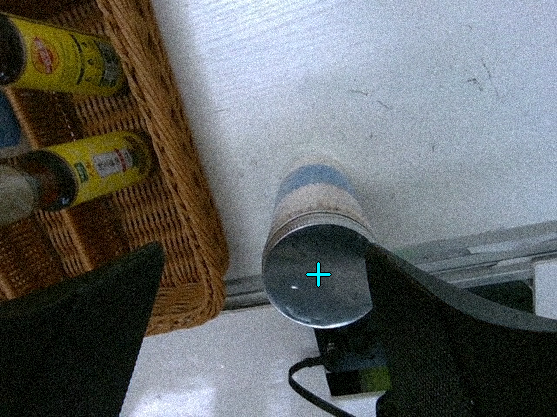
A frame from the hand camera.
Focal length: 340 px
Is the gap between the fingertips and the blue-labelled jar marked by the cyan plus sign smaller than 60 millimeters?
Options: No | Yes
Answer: Yes
